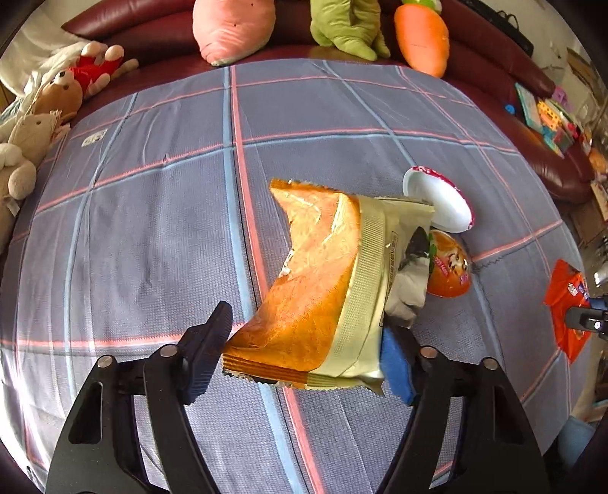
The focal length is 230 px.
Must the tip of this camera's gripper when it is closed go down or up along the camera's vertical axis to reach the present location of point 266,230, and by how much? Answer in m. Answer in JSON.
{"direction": "up", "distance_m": 0.047}

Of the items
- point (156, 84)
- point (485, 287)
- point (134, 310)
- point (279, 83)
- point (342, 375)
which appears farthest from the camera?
point (156, 84)

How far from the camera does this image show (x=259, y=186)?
181 mm

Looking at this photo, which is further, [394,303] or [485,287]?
[485,287]

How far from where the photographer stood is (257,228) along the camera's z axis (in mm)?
163

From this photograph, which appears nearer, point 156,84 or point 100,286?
point 100,286

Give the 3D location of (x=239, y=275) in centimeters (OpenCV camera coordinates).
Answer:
(-3.7, 1.8, 14.7)

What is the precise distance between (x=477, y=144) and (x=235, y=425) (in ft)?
1.437

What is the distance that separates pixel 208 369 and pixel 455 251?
0.163 meters

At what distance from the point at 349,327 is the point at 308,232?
4.8 cm

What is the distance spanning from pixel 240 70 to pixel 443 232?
1.245 ft

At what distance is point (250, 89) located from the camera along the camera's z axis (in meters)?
0.264

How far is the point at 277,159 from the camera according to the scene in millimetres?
197

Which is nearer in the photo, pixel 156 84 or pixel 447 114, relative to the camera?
pixel 447 114

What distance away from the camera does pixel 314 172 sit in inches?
7.55

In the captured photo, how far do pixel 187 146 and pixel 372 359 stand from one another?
0.238m

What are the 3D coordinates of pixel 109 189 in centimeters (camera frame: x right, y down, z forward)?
(-19.1, -5.9, 17.6)

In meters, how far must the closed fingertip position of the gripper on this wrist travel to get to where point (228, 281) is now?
0.048

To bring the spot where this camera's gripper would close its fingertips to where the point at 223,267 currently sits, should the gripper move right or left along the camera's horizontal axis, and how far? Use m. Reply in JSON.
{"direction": "left", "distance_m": 0.049}

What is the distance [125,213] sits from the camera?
164 mm

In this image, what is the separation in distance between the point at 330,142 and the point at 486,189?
0.201 metres

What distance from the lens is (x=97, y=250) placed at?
14.7 centimetres

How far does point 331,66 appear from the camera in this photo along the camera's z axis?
1.065ft

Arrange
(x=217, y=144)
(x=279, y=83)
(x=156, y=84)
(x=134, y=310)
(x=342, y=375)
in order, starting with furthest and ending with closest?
(x=156, y=84) > (x=279, y=83) > (x=217, y=144) > (x=134, y=310) > (x=342, y=375)

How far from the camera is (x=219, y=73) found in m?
0.294

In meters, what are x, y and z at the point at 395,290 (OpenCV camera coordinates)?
(0.044, 0.019, 0.098)

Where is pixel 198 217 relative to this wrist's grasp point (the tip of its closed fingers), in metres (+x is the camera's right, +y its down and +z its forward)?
(-0.074, -0.058, 0.035)
